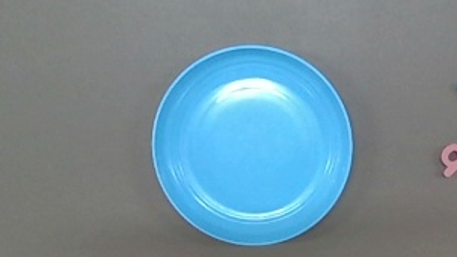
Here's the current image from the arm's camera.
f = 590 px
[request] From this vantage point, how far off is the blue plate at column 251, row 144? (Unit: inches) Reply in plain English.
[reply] In this image, the depth of the blue plate at column 251, row 144 is roughly 23.5 inches.
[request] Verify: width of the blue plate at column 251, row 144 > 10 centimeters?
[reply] yes
